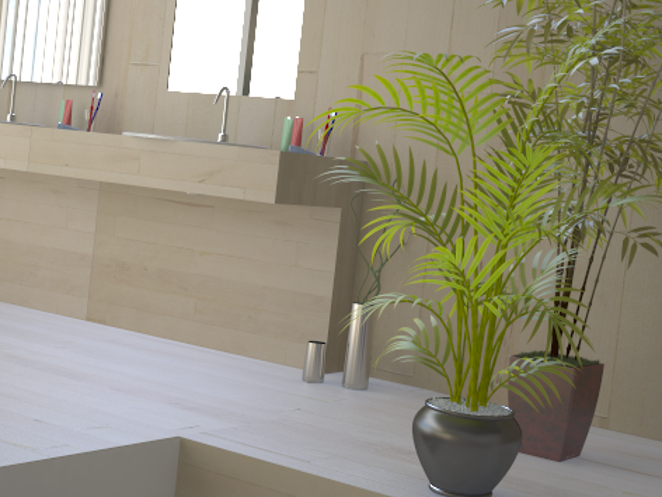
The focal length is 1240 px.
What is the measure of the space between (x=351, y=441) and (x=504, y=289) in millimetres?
669

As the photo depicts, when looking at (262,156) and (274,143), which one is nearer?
(262,156)

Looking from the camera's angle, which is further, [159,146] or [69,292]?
[69,292]

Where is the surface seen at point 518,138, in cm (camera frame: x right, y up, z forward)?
(43, 25, 285)

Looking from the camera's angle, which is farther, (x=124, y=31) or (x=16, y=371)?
(x=124, y=31)

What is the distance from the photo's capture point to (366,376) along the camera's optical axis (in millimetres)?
4222

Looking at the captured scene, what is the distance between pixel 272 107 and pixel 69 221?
106 cm

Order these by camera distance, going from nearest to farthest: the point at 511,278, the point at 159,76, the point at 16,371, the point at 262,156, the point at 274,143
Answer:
the point at 511,278 → the point at 16,371 → the point at 262,156 → the point at 274,143 → the point at 159,76

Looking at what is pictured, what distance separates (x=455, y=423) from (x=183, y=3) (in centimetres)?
275

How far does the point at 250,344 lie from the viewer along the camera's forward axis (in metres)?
4.65

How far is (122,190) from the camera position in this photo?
198 inches

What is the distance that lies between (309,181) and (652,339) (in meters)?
1.24

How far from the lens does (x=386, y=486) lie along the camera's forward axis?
9.71 ft

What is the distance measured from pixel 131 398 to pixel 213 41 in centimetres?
181

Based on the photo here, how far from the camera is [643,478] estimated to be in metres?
3.36

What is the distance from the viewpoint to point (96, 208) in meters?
5.11

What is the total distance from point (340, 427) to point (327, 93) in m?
1.52

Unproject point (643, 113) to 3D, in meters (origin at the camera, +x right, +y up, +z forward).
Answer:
(0.86, 0.37, 3.43)

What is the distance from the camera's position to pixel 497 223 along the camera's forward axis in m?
3.03

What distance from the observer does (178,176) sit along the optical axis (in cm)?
433

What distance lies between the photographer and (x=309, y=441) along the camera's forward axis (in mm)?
3347

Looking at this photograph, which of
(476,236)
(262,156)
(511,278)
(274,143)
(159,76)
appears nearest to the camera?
(476,236)

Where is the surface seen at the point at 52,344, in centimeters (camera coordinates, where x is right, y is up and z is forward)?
(-100, -34, 445)
